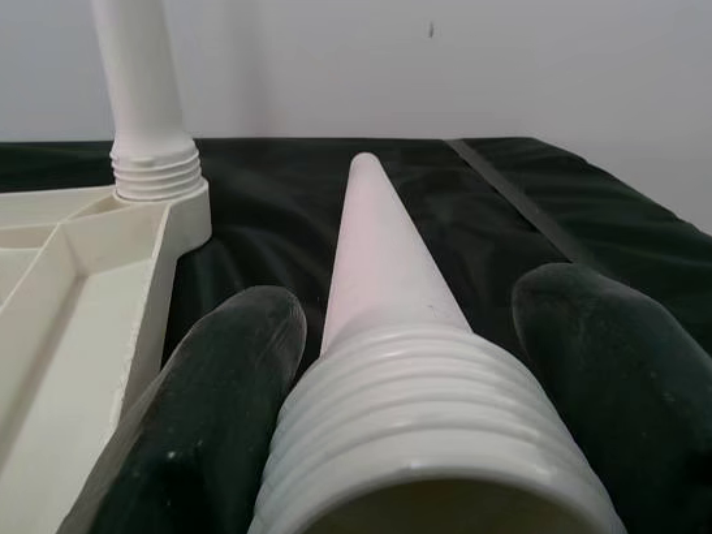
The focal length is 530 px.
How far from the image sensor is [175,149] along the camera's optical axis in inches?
12.39

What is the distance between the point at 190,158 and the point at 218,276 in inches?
3.29

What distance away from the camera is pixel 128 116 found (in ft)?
0.98

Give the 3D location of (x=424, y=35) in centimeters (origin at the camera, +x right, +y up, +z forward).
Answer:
(6.1, 20.6, 45.7)

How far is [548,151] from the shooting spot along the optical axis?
495mm

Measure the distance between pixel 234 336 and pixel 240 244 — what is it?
0.835 feet

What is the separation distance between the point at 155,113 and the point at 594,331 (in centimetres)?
29.2

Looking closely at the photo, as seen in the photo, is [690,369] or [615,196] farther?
[615,196]

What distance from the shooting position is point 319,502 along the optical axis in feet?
0.19

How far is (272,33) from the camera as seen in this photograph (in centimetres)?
44.7

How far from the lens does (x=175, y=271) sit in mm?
298

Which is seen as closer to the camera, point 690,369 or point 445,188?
point 690,369

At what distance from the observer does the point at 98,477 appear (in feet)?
0.19

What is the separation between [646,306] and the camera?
7.0 cm

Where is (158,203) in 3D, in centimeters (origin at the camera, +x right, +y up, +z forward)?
(-11.6, 3.7, 30.7)

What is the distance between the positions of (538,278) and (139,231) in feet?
0.88

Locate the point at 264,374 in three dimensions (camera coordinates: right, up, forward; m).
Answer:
(-0.012, -0.014, 0.071)

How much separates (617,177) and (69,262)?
48.0 cm

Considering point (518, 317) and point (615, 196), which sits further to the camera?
point (615, 196)

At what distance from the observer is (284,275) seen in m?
0.29

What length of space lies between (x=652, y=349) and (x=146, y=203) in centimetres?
29.4

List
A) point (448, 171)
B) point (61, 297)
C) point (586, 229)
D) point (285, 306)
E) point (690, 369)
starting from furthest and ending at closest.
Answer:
point (448, 171) > point (586, 229) > point (61, 297) > point (285, 306) > point (690, 369)

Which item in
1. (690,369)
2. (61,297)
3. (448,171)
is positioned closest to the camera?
(690,369)
